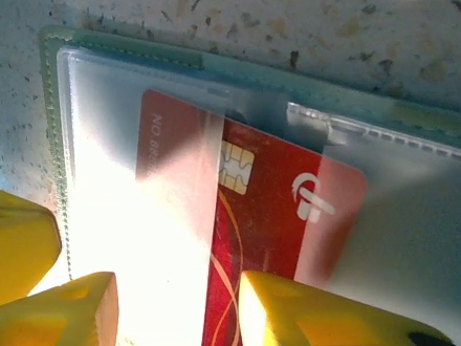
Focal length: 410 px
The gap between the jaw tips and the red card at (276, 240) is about 1.0 inches.
